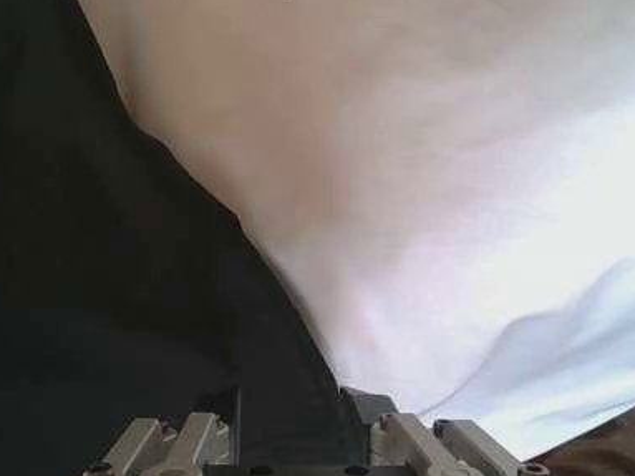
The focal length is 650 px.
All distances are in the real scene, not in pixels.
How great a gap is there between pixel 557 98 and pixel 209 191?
129 millimetres

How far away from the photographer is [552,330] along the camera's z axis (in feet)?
0.85

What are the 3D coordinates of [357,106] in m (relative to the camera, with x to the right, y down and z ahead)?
(0.014, -0.048, 0.240)

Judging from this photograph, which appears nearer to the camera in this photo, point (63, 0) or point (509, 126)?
point (509, 126)

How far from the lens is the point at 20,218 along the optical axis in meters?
0.26

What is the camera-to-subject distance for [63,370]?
0.25 meters

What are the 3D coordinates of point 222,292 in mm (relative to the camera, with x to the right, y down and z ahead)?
(-36, 21, 243)

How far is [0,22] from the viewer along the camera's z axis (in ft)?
0.92

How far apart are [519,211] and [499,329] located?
0.05 m

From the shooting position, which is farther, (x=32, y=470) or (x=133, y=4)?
(x=133, y=4)

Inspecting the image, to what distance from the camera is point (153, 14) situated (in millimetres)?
273

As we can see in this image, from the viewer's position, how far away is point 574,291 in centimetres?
25.2

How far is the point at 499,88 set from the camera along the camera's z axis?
0.23 metres

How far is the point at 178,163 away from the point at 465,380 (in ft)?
0.47

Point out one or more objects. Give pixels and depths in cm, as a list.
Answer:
- sheet [486, 108]: 23.4 cm

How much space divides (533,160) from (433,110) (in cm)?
3.9

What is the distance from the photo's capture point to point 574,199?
0.788 feet
